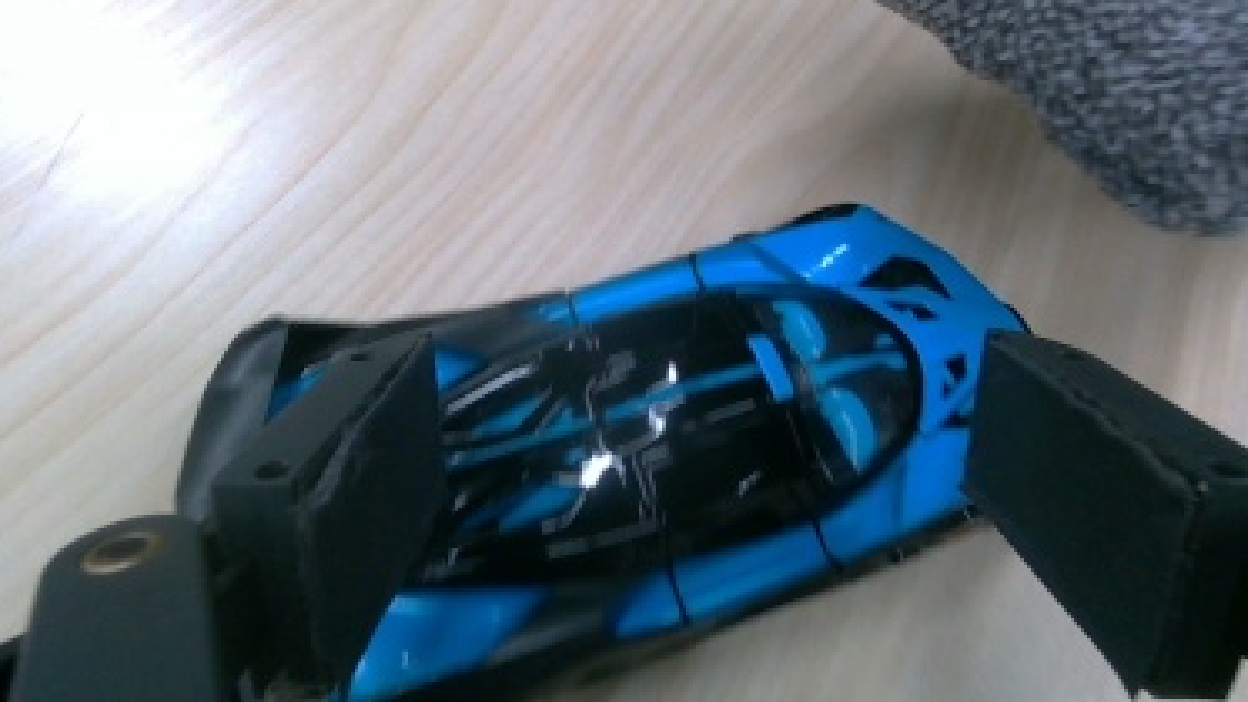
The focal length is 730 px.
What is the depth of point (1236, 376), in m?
0.16
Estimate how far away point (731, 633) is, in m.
0.13
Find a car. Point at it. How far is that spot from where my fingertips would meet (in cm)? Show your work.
Where the fingertips would meet: pixel (695, 376), depth ≈ 11.4 cm
Car: pixel (697, 412), depth ≈ 11.1 cm
Ahead = object depth - fingertip depth = 11.1 - 11.4 = -0.3 cm
Right of the fingertips ≈ 0.0 cm
Down from the fingertips ≈ 0.5 cm
Distance = √(ahead² + right² + down²) = √((-0.3)² + 0.0² + 0.5²) = 0.6 cm
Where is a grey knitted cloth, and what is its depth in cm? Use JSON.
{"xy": [1152, 28], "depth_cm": 12.6}
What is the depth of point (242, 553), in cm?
6.5
